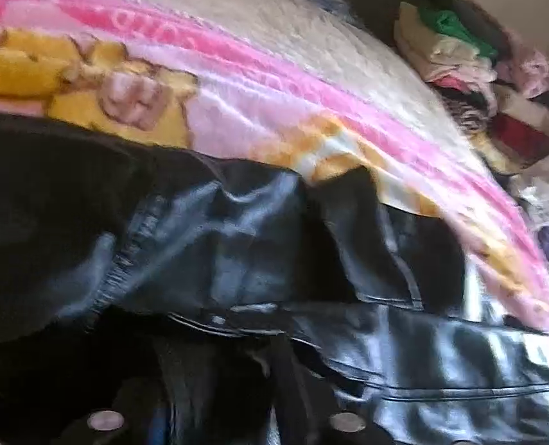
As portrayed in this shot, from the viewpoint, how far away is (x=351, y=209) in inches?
11.59

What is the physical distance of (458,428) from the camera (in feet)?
0.723

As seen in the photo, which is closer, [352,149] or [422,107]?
[352,149]

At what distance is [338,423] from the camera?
0.256 ft

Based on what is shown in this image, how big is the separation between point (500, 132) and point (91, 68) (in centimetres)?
174.2

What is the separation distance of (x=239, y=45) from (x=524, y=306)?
1.729ft

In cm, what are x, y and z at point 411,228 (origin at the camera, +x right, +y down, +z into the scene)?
(13.4, 0.4, 36.9)

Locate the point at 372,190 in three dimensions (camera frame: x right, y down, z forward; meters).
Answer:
(0.082, -0.027, 0.320)

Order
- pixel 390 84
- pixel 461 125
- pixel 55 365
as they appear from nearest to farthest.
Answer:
pixel 55 365 < pixel 390 84 < pixel 461 125

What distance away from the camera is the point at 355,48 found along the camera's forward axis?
1.149 m

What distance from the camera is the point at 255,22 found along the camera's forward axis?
769mm

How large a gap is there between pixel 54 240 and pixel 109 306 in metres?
0.036

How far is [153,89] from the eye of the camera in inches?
12.19

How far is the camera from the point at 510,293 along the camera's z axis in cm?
43.6

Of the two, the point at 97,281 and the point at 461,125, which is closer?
the point at 97,281

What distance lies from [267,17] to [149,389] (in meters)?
0.940

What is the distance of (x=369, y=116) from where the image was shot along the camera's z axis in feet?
1.978

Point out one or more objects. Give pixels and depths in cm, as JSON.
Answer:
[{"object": "pink cartoon-bear blanket", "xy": [122, 36], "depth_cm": 36.6}]
